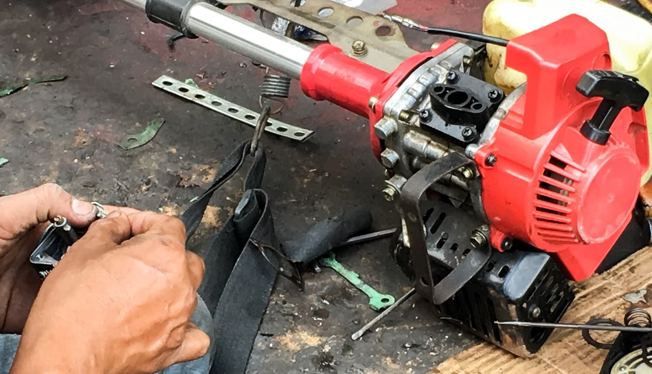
the wire at pixel (445, 31) distance to camera - 0.75 m.
approx. length of the red engine housing at pixel (527, 143) - 0.23 m.
the red engine housing at pixel (527, 143) width (real) - 0.16 m.
depth to the metal coil spring at pixel (274, 91) - 0.87 m.
